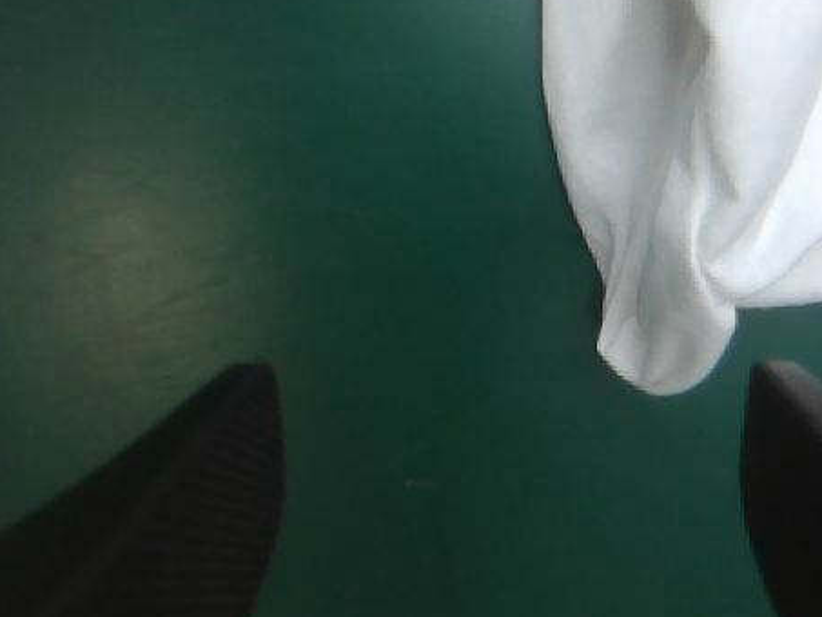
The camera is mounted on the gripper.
how far ahead along the gripper direction is the T-shirt at [665, 327]
In cm, please. Number only. -> 8.0
Which direction and how far sideways to align the fingertips with the T-shirt at [665, 327], in cm? -> 3.4 right
